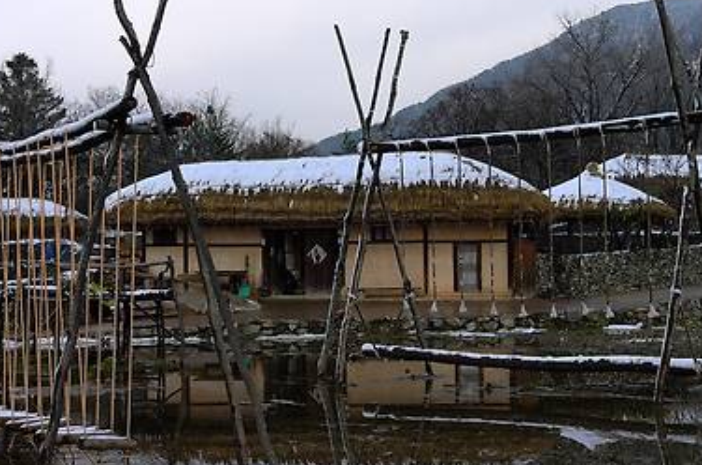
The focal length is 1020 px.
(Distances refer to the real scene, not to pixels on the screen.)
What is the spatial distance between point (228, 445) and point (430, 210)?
14293 mm

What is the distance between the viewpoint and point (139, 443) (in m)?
9.69

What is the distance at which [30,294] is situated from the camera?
894 centimetres

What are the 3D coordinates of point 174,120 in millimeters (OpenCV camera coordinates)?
(-1320, -838, 7587)

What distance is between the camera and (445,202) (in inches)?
922

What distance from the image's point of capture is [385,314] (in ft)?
67.0

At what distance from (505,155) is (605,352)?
22913mm

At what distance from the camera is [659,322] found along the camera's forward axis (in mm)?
18848

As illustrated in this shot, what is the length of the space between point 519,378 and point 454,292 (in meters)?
11.0

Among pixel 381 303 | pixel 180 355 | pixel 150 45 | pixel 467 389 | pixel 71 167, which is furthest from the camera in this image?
pixel 381 303

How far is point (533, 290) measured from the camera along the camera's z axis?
25314 mm

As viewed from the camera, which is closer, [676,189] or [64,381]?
[64,381]

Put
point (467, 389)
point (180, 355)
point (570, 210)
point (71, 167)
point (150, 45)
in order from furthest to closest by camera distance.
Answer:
point (570, 210) > point (180, 355) > point (467, 389) > point (71, 167) > point (150, 45)

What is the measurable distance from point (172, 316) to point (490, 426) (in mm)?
11379

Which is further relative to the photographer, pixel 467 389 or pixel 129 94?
pixel 467 389

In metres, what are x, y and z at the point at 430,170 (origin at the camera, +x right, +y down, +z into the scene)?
(1.90, -1.47, 24.26)

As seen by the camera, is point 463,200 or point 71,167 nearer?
point 71,167

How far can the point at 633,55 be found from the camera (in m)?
51.5

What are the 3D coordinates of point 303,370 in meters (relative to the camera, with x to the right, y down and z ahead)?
(-0.68, 1.97, 14.52)

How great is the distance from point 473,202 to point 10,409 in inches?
623

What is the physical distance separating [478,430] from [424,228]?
48.5ft

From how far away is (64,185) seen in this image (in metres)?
9.07

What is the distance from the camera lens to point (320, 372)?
12.8 meters
